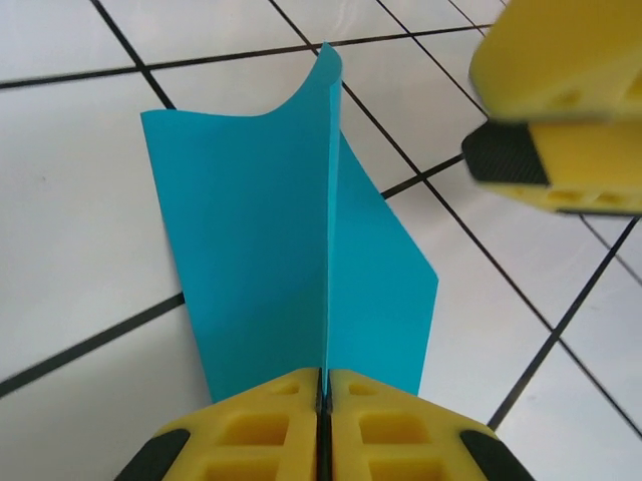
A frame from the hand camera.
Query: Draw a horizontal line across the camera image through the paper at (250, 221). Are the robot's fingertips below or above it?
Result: below
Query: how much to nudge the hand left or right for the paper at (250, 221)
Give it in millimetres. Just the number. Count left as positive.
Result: 28
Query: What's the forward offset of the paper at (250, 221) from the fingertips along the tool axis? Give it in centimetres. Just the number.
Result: 6.8
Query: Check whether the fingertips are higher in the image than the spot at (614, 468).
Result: yes
